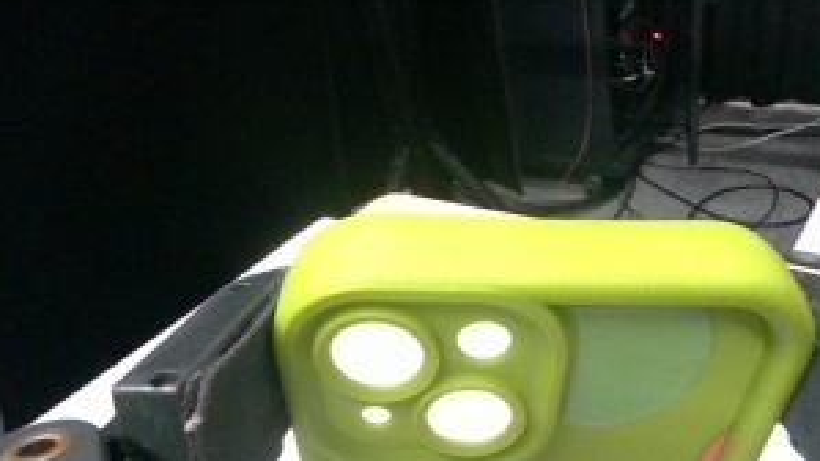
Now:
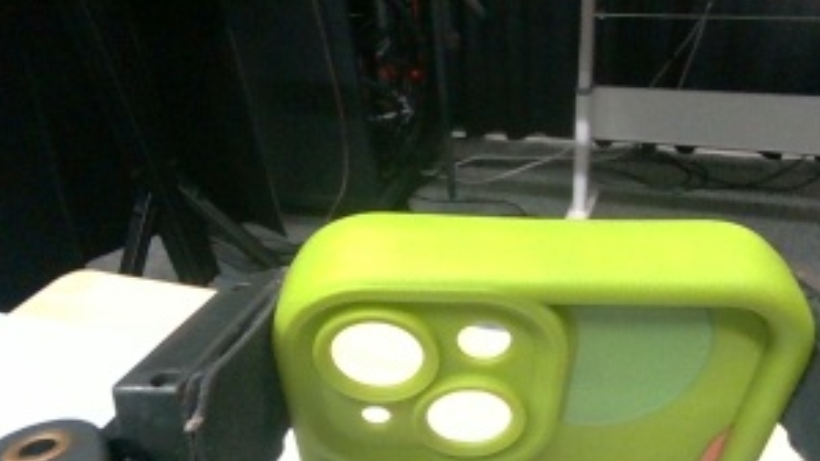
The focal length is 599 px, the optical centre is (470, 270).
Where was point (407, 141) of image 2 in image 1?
[644, 105]
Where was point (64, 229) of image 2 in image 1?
[339, 177]
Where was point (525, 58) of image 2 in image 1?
[784, 14]
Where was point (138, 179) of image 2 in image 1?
[398, 136]
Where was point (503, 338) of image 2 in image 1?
moved
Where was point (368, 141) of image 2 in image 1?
[610, 102]
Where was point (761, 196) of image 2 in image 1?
out of view
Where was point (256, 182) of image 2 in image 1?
[501, 140]
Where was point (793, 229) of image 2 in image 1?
out of view
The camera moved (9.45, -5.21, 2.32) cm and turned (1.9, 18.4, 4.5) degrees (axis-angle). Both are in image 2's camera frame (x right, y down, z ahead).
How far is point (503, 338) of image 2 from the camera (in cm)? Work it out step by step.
Same point in image 1: it moved, so can't triangulate
Estimated depth ≈ 7.8 cm
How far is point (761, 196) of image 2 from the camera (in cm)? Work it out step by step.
Same point in image 1: out of view, so can't triangulate
Estimated depth ≈ 187.2 cm
